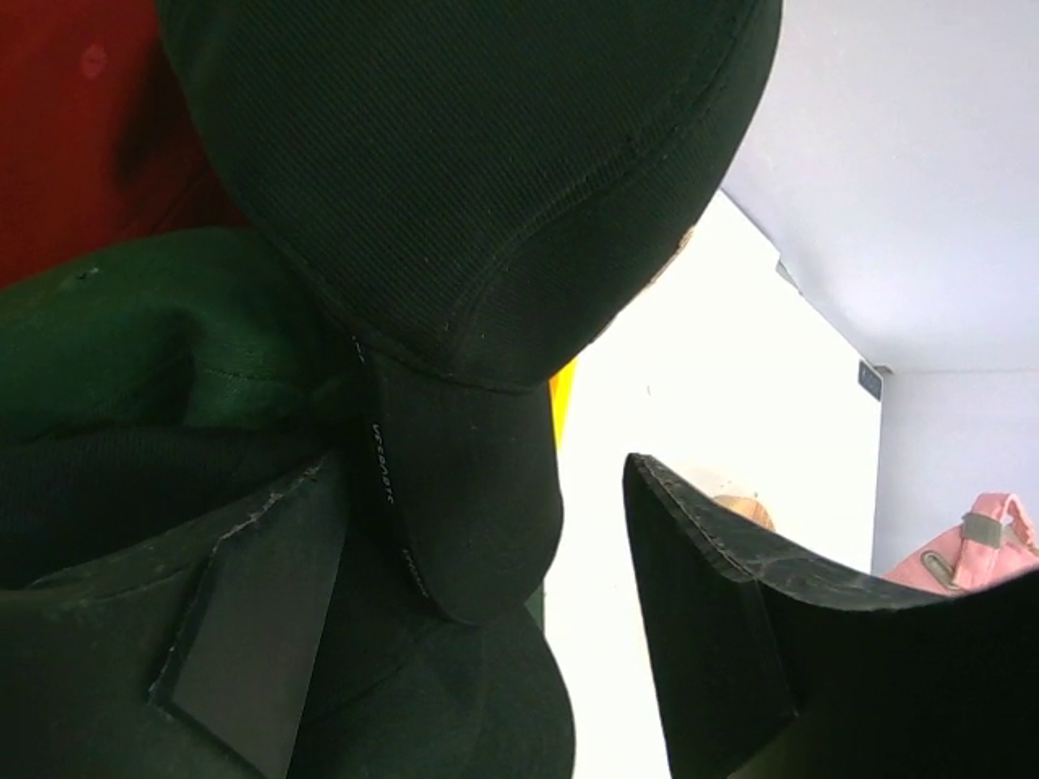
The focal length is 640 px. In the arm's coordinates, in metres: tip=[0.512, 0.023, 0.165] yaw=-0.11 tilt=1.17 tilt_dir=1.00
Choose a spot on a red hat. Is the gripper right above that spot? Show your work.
Red hat: pixel (65, 130)
Where the gripper would land: (464, 466)
Gap right in the picture: about -0.074 m
Gap up in the picture: about 0.078 m
Picture right, in the arm's axes = (cos(yaw), sin(yaw)) = (cos(-0.11), sin(-0.11)) = (0.994, -0.110)
Picture up, in the arm's axes = (-sin(yaw), cos(yaw)) = (0.110, 0.994)
Move = gap right * picture right + gap up * picture up = -0.074 * (0.994, -0.110) + 0.078 * (0.110, 0.994) = (-0.065, 0.086) m
Goal = tip + move = (0.512, 0.023) + (-0.065, 0.086) = (0.447, 0.109) m
Length of the move = sqrt((-0.065)^2 + 0.086^2) = 0.108 m
Lined up (within 0.02 m)? 0.108 >= 0.02, so no
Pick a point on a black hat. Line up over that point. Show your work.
Black hat: pixel (471, 195)
Where the gripper would land: (464, 466)
Gap right in the picture: about -0.033 m
Gap up in the picture: about 0.047 m
Picture right, in the arm's axes = (cos(yaw), sin(yaw)) = (cos(-0.11), sin(-0.11)) = (0.994, -0.110)
Picture up, in the arm's axes = (-sin(yaw), cos(yaw)) = (0.110, 0.994)
Move = gap right * picture right + gap up * picture up = -0.033 * (0.994, -0.110) + 0.047 * (0.110, 0.994) = (-0.028, 0.050) m
Goal = tip + move = (0.512, 0.023) + (-0.028, 0.050) = (0.484, 0.073) m
Length of the move = sqrt((-0.028)^2 + 0.050^2) = 0.057 m
Already lined up (within 0.02 m)? 0.057 >= 0.02, so no
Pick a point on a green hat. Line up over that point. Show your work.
Green hat: pixel (130, 325)
Where the gripper would land: (464, 466)
Gap right in the picture: about -0.070 m
Gap up in the picture: about 0.026 m
Picture right, in the arm's axes = (cos(yaw), sin(yaw)) = (cos(-0.11), sin(-0.11)) = (0.994, -0.110)
Picture up, in the arm's axes = (-sin(yaw), cos(yaw)) = (0.110, 0.994)
Move = gap right * picture right + gap up * picture up = -0.070 * (0.994, -0.110) + 0.026 * (0.110, 0.994) = (-0.067, 0.034) m
Goal = tip + move = (0.512, 0.023) + (-0.067, 0.034) = (0.445, 0.057) m
Length of the move = sqrt((-0.067)^2 + 0.034^2) = 0.075 m
Already lined up (within 0.02 m)? 0.075 >= 0.02, so no
